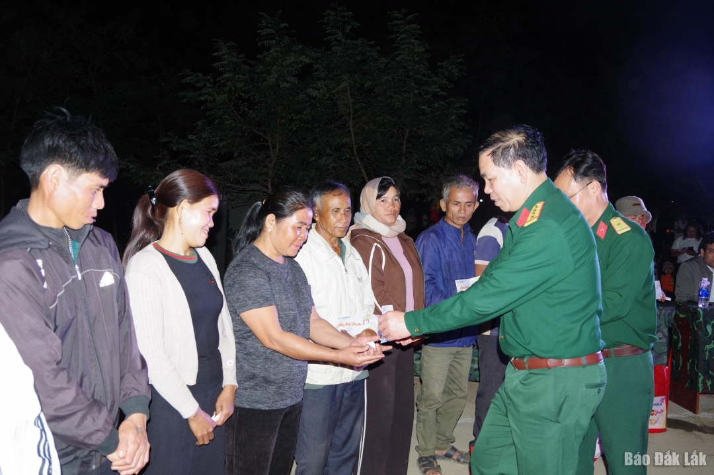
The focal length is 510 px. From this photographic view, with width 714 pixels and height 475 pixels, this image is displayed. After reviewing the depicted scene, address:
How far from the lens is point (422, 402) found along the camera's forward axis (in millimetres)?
4035

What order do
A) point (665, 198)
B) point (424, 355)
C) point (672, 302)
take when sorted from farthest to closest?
point (665, 198) > point (672, 302) > point (424, 355)

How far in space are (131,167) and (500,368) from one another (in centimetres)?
924

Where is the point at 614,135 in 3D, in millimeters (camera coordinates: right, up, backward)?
(9309, 3704, -18297)

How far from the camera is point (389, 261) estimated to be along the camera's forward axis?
3.71 m

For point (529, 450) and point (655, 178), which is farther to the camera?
point (655, 178)

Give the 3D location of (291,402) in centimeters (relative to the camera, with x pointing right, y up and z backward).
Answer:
(-34, -85, -259)

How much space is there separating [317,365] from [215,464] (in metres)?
0.73

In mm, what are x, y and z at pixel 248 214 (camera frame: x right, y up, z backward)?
(-639, 137, -2992)

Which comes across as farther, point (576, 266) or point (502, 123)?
point (502, 123)

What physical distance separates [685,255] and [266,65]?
8.48 m

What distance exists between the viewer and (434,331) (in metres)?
2.65

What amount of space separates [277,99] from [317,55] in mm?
1129

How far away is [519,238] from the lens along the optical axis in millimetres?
2486

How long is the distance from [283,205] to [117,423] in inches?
51.5

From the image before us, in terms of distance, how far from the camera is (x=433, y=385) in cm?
400

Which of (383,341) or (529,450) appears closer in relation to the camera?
(529,450)

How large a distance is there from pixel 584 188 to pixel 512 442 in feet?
5.48

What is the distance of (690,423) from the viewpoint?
498 centimetres

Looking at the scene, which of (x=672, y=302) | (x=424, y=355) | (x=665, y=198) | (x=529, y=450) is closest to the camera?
(x=529, y=450)

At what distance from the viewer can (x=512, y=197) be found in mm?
2621

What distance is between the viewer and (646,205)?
16891mm

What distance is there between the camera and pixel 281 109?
992cm
